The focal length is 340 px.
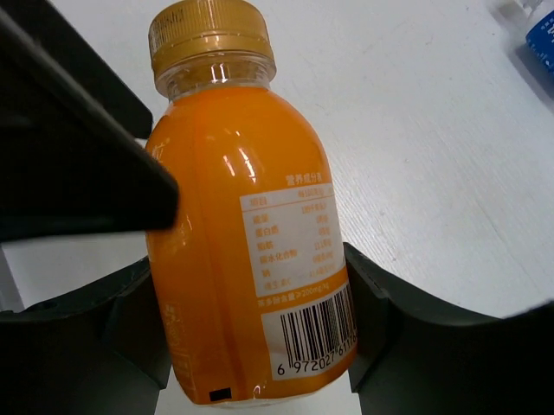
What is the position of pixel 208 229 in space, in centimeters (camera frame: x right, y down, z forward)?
(-1.8, 0.4, 8.8)

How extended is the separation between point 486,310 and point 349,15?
12.02 inches

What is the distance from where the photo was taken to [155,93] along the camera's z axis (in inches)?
12.77

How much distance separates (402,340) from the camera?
69 millimetres

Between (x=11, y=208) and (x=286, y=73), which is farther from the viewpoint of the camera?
(x=286, y=73)

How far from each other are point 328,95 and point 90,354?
30.1 centimetres

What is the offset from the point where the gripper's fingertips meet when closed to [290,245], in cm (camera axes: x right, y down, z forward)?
(1.0, -0.8, -5.9)

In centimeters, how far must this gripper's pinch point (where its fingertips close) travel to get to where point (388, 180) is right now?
19.1

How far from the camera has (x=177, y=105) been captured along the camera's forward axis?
10.6cm

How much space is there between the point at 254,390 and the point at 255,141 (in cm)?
6.7

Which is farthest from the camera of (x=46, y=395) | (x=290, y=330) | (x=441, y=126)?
(x=441, y=126)

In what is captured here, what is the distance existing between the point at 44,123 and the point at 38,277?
28.1 centimetres

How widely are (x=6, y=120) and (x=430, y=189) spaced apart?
11.83 inches

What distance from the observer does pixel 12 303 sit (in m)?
0.28

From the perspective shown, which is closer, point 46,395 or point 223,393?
point 46,395

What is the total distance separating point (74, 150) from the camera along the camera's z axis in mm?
73

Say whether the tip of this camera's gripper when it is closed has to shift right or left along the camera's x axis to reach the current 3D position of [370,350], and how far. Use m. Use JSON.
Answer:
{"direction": "right", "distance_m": 0.032}

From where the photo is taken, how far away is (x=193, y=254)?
0.09 metres

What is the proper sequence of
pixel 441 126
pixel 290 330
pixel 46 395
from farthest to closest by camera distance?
pixel 441 126
pixel 290 330
pixel 46 395

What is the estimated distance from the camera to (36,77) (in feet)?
0.20

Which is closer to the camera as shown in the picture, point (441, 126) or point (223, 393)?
point (223, 393)

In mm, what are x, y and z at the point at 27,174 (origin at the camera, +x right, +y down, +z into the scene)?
(-53, -8, 71)

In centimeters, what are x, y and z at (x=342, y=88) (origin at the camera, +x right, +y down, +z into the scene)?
(6.2, -11.9, 32.3)

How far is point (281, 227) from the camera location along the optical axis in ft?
0.29

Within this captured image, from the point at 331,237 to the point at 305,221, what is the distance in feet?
0.04

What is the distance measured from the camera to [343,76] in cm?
32.5

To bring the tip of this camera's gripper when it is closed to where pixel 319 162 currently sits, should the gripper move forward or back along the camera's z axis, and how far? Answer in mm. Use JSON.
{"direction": "back", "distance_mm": 45}
